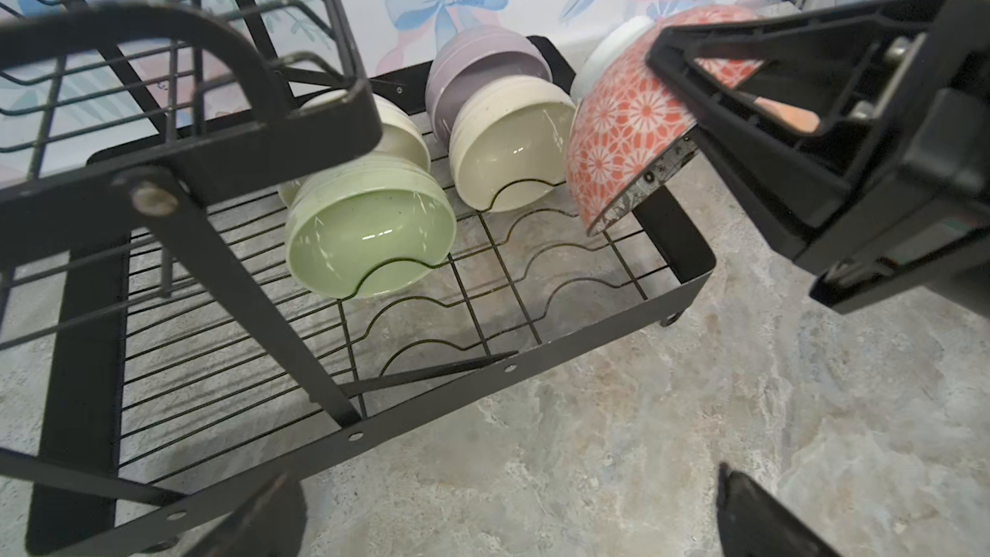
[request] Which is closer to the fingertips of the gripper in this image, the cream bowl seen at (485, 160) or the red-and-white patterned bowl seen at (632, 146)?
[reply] The red-and-white patterned bowl
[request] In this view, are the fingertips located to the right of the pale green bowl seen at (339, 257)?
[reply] Yes
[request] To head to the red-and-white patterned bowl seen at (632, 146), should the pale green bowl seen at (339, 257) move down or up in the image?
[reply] Up
